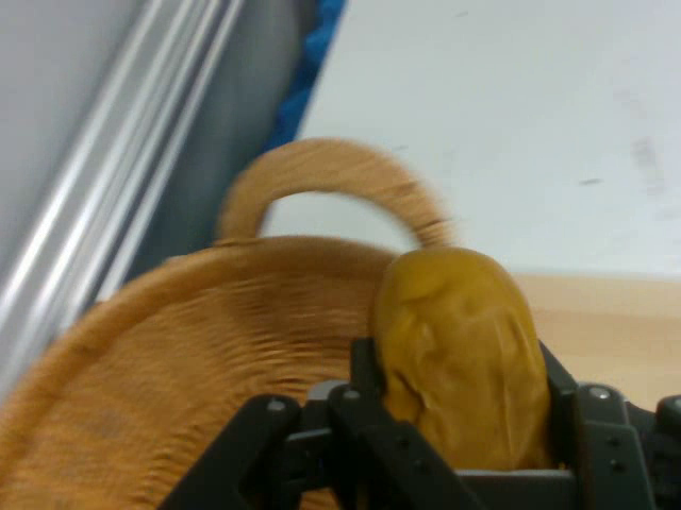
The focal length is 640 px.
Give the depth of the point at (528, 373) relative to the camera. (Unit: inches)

5.7 in, roughly.

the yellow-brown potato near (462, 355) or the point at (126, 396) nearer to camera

Going with the yellow-brown potato near (462, 355).

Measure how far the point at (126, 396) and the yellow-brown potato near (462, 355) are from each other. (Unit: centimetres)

Approximately 19.9 cm.

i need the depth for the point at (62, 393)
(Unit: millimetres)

286 mm from the camera.

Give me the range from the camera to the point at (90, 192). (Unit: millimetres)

Maybe 444 mm.

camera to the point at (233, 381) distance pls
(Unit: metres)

Maybe 0.306 m.

